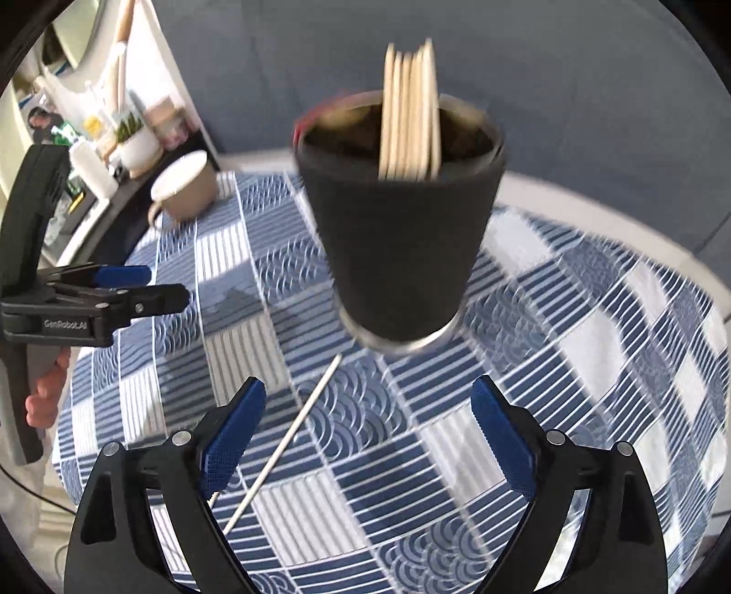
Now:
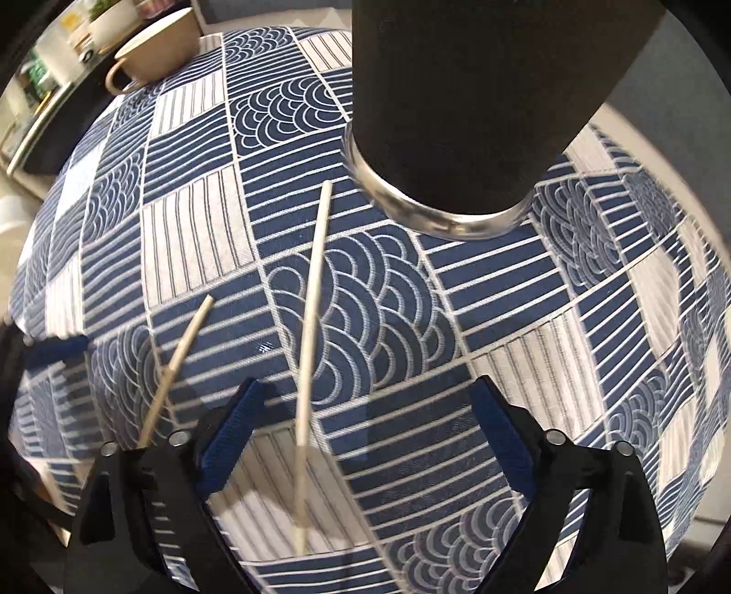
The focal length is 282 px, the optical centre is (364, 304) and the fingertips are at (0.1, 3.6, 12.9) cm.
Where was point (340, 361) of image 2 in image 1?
[340, 436]
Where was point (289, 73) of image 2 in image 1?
[292, 231]
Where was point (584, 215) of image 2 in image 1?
[511, 313]
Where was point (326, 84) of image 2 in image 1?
[319, 244]
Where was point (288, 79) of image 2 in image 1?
[292, 236]
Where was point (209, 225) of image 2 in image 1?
[255, 355]
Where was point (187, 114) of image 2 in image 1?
[222, 263]
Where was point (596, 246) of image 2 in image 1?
[520, 335]
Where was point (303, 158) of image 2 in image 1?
[311, 311]
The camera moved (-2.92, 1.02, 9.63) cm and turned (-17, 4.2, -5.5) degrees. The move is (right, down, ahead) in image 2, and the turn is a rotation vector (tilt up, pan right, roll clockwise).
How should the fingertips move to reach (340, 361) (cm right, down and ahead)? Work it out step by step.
In image 1: (340, 436)
Lens distortion: too large to triangulate
Depth by eye ≈ 12.2 cm
Right of the camera = (x − centre x) × depth ÷ focal length = (340 − 364) × 12.2 ÷ 282 = -1.0 cm
Down from the camera = (y − centre y) × depth ÷ focal length = (361 − 304) × 12.2 ÷ 282 = 2.5 cm
Offset = (right, down, depth) − fingertips = (-1.0, 2.5, 12.2) − (0.1, 3.6, 12.9) = (-1.1, -1.1, -0.7) cm
Is that point where the fingertips would close? maybe
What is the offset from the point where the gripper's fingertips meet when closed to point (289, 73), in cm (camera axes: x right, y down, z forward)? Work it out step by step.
In image 1: (292, 231)
Lens distortion: too large to triangulate
Depth by eye ≈ 16.5 cm
Right of the camera ≈ -6.1 cm
Down from the camera ≈ -18.8 cm
Offset = (right, down, depth) − fingertips = (-6.1, -18.8, 16.5) − (0.1, 3.6, 12.9) = (-6.2, -22.4, 3.6) cm
Is that point where the fingertips would close? no
